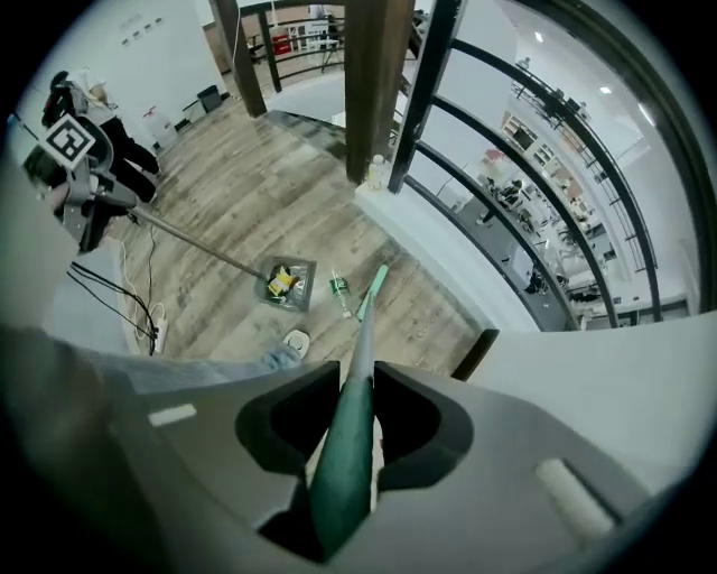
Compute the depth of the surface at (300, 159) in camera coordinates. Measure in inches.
Its depth is about 36.8 inches.
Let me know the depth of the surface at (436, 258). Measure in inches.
Somewhere near 28.8 inches.
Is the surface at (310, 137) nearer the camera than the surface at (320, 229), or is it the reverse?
The surface at (320, 229) is closer to the camera.
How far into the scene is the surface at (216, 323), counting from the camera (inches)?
Maybe 27.3 inches.
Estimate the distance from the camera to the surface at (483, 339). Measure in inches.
It's about 28.5 inches away.
